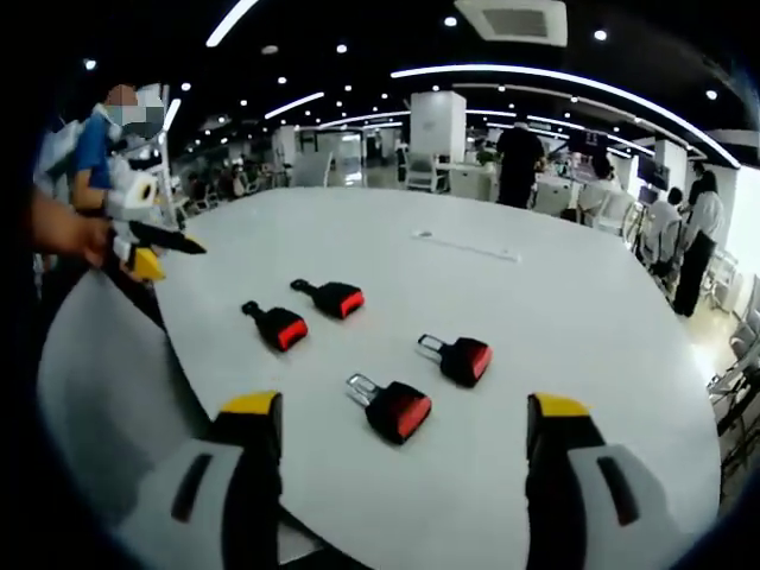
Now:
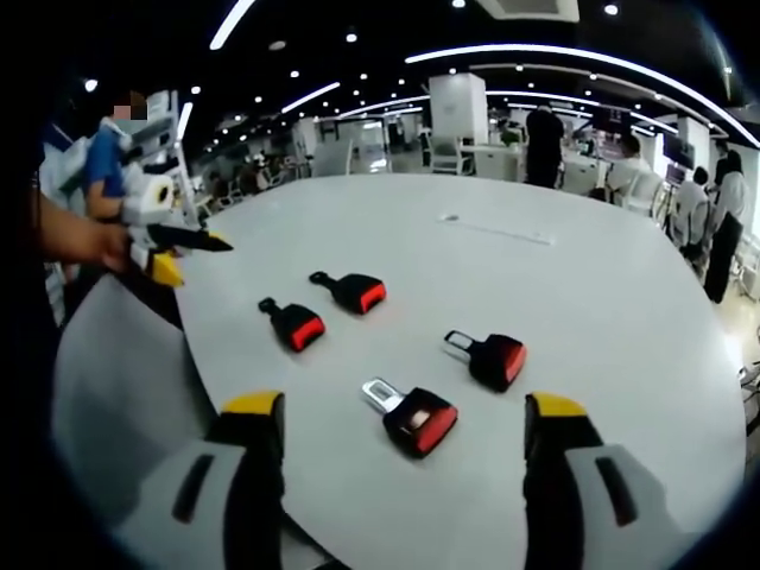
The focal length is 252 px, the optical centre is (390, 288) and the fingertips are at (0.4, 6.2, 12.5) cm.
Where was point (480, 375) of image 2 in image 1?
[450, 373]
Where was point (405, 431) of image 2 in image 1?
[385, 420]
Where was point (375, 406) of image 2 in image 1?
[358, 399]
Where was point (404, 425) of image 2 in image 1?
[384, 415]
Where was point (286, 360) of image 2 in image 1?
[272, 359]
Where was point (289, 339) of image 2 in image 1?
[274, 339]
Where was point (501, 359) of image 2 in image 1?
[469, 359]
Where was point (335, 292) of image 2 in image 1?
[316, 298]
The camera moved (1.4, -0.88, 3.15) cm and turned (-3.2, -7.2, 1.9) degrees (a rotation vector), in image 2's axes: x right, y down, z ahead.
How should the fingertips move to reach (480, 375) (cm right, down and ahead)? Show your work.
Same point in image 1: (450, 373)
Lens distortion: too large to triangulate
Depth ≈ 22.6 cm
Right of the camera ≈ 8.8 cm
Down from the camera ≈ 8.6 cm
From the fingertips = (right, down, depth) - fingertips = (8.8, 8.6, 22.6) - (0.4, 6.2, 12.5) = (8.4, 2.4, 10.1) cm
Between the fingers? no
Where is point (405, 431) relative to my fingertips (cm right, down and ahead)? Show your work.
Same point in image 1: (385, 420)
Lens distortion: too large to triangulate
Depth ≈ 17.2 cm
Right of the camera ≈ 1.1 cm
Down from the camera ≈ 11.0 cm
From the fingertips = (right, down, depth) - fingertips = (1.1, 11.0, 17.2) - (0.4, 6.2, 12.5) = (0.7, 4.8, 4.7) cm
Between the fingers? no
